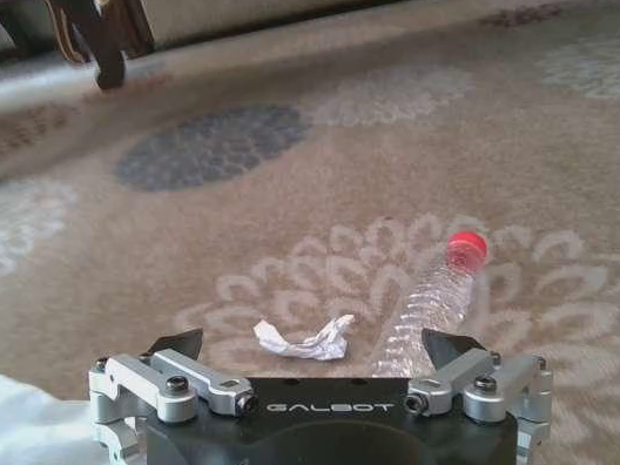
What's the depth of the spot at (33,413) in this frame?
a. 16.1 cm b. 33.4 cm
b
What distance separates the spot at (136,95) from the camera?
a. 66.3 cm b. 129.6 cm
b
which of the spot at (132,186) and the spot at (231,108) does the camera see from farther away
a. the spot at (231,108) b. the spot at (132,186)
a
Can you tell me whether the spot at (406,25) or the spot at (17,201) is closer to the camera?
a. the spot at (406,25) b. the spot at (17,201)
b
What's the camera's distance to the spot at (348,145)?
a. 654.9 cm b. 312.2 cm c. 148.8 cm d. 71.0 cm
d
